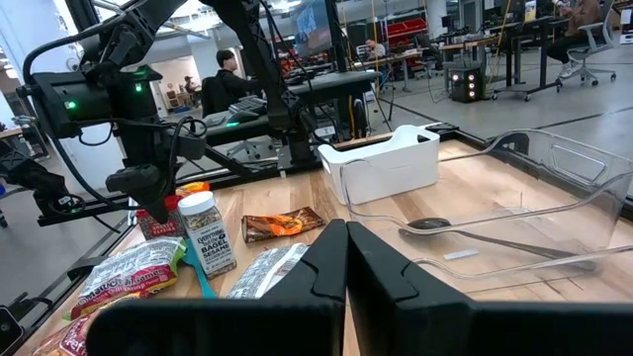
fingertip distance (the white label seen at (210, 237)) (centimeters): 34.8
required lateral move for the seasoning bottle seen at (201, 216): left
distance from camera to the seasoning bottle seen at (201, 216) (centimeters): 40.3
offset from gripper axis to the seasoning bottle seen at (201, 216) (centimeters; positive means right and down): -15.7, 12.8
